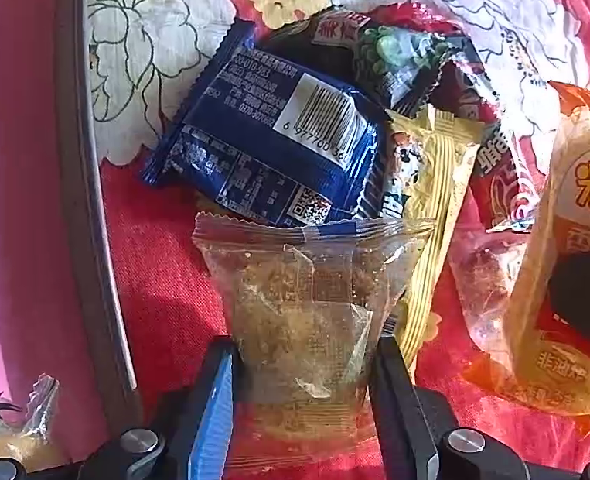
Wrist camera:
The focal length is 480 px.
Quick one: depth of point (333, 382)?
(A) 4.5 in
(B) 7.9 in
A
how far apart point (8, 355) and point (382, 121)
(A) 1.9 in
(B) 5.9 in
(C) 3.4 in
B
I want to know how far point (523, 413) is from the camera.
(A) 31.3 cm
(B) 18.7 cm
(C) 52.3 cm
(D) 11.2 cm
B
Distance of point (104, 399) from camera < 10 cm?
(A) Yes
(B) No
B
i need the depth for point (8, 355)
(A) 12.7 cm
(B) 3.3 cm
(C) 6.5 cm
A
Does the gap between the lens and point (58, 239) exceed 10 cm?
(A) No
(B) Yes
B
